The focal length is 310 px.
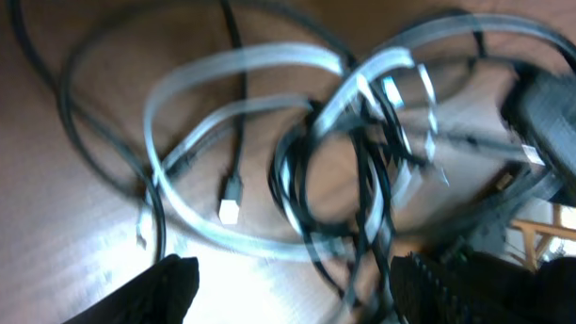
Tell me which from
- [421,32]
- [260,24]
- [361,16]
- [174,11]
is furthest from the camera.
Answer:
[421,32]

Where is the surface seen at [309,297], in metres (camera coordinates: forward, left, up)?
(0.280, -0.020, -0.125)

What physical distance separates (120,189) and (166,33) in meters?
0.104

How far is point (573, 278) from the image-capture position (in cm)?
24.5

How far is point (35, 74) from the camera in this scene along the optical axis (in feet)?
0.549

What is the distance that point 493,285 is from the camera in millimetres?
288

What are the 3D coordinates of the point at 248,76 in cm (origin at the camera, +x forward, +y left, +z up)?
(22.7, 2.9, 6.3)

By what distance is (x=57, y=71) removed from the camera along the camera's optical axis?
0.563 ft

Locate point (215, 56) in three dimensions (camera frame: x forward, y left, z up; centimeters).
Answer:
(21.4, 5.1, 7.4)

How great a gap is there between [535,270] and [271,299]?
249mm

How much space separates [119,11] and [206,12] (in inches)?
2.09

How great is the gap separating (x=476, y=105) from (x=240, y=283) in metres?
0.354

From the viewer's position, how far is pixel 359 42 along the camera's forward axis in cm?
27.5

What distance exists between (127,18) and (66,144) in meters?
0.083

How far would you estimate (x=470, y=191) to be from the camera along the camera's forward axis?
0.396 metres

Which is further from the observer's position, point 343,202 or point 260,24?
point 343,202

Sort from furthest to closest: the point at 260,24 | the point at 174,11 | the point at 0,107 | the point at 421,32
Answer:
the point at 421,32, the point at 260,24, the point at 174,11, the point at 0,107

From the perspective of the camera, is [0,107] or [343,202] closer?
[0,107]

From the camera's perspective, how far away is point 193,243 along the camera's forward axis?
0.726 feet

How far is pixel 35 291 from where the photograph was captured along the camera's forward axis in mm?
178

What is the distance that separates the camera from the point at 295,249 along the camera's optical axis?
0.266 metres

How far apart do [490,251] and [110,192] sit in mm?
401
